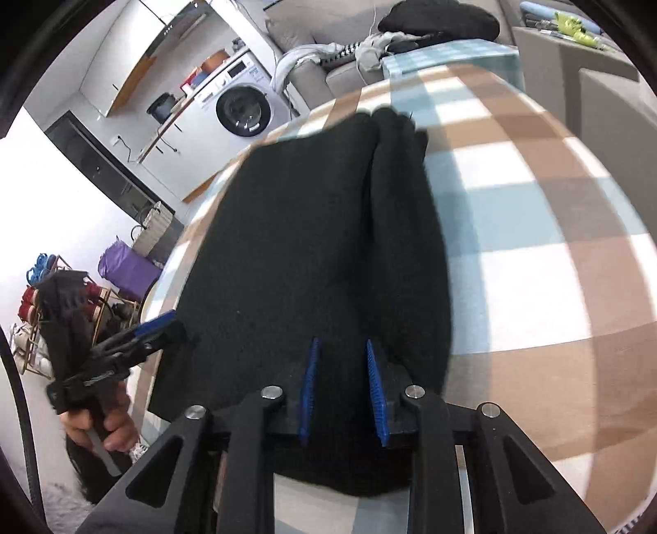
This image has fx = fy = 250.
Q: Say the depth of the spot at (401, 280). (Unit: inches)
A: Close to 5.2 in.
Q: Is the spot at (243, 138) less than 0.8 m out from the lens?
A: no
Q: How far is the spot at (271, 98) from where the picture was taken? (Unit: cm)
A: Estimated at 155.5 cm.
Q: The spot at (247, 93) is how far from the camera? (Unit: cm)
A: Around 146.1 cm.
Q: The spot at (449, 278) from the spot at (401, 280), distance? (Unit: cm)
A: That's roughly 4.1 cm.
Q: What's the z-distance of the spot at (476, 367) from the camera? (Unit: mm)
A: About 115 mm.
